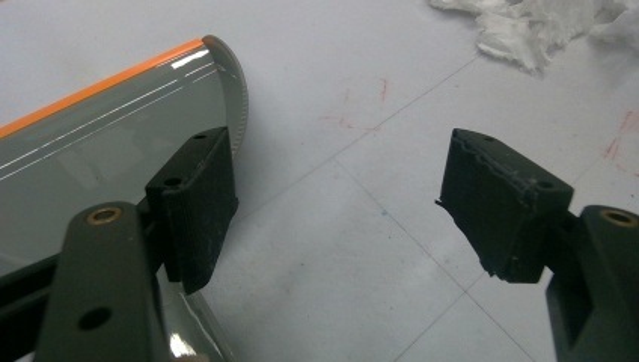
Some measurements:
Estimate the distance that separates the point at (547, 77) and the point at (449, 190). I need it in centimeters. 15.6cm
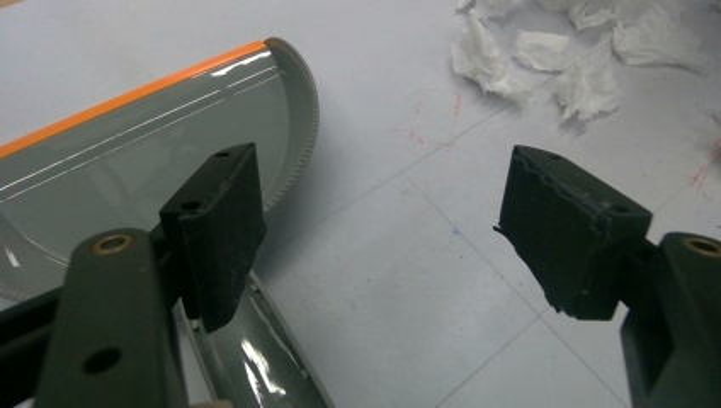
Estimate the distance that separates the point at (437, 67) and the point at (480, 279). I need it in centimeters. 14.0cm
